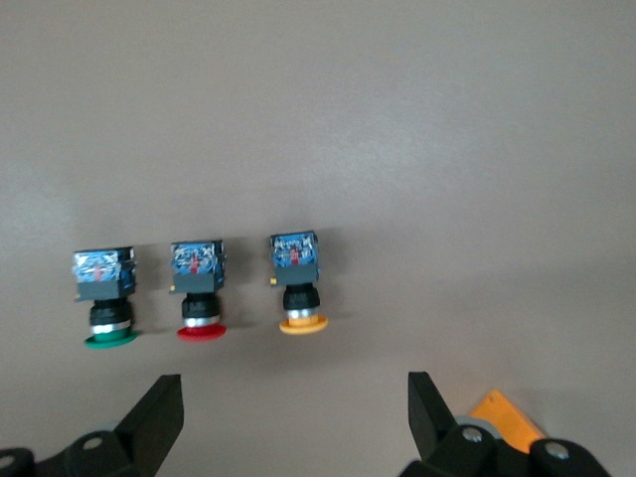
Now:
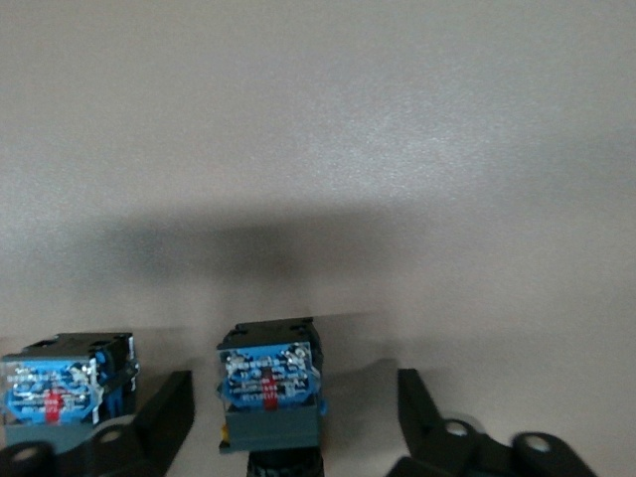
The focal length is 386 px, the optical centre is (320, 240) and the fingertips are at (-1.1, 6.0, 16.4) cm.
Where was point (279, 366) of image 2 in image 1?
[299, 244]
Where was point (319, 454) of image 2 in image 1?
[317, 292]
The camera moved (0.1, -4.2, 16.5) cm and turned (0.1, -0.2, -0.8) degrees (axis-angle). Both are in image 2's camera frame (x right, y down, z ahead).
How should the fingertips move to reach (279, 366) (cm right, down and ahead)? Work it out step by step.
Same point in image 1: (299, 244)
Lens distortion: small
Corrected for the turn = (299, 244) rotated by (-0.1, 0.2, 0.8) degrees = (300, 244)
Disparity in y = 244 - 366 = -122 px
Pixels from centre = 244 - 240 = 4 px
Depth = (focal length * move down - pixels from centre * move ahead) / disparity = (386 * (-4.2) - 4 * 16.5) / (-122) = (-1621.2 - 66) / (-122) = -1687.2 / (-122) = 13.8 cm
Right of the camera = (x - centre x) * depth / focal length = (279 - 320) * 13.8 / 386 = -1.5 cm
Down from the camera = (y - centre y) * depth / focal length = (366 - 240) * 13.8 / 386 = 4.5 cm
From the fingertips = (right, down, depth) - fingertips = (-1.5, 4.5, 13.8) - (-1.1, 6.0, 16.4) = (-0.4, -1.5, -2.6) cm
If I closed now, would that point be between the fingertips? maybe
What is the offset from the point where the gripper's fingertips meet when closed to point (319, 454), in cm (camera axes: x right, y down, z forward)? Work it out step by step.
Same point in image 1: (317, 292)
Lens distortion: small
Corrected for the turn = (317, 292) rotated by (-0.1, 0.2, 0.8) degrees = (318, 293)
Disparity in y = 293 - 454 = -161 px
Pixels from centre = 293 - 240 = 53 px
Depth = (focal length * move down - pixels from centre * move ahead) / disparity = (386 * (-4.2) - 53 * 16.5) / (-161) = (-1621.2 - 874.5) / (-161) = -2495.7 / (-161) = 15.5 cm
Right of the camera = (x - centre x) * depth / focal length = (319 - 320) * 15.5 / 386 = 0.0 cm
Down from the camera = (y - centre y) * depth / focal length = (454 - 240) * 15.5 / 386 = 8.6 cm
From the fingertips = (right, down, depth) - fingertips = (0.0, 8.6, 15.5) - (-1.1, 6.0, 16.4) = (1.1, 2.6, -0.9) cm
If I closed now, would that point be between the fingertips? no
